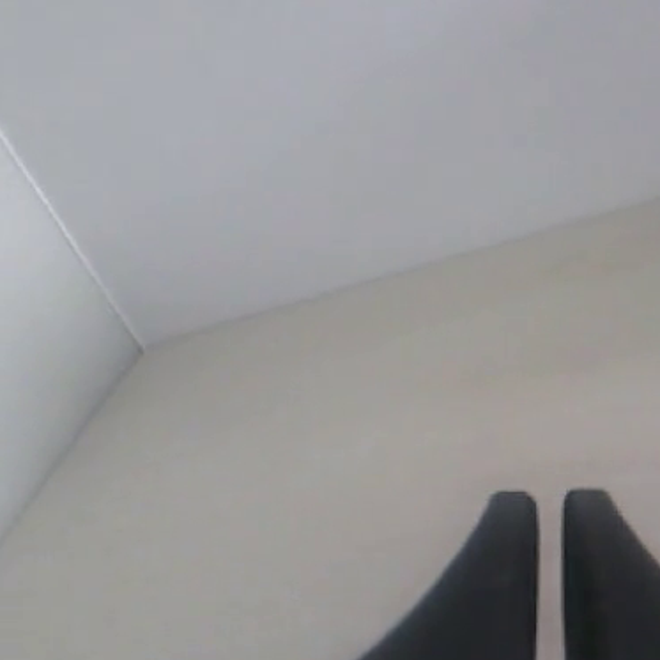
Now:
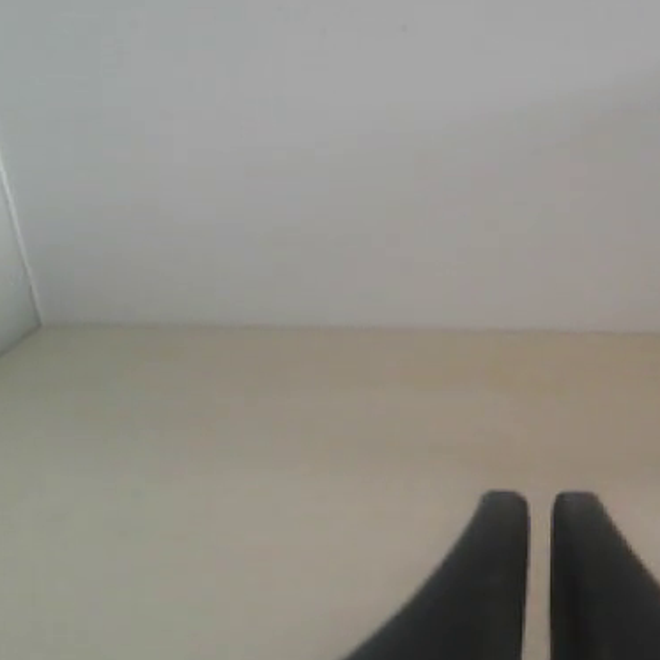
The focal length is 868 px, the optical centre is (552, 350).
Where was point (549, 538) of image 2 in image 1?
on the gripper
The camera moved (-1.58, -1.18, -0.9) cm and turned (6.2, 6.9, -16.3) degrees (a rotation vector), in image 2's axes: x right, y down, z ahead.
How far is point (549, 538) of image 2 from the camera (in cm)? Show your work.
Match in image 1: it moves with the camera, so can't triangulate
Depth by eye ≈ 9.8 cm
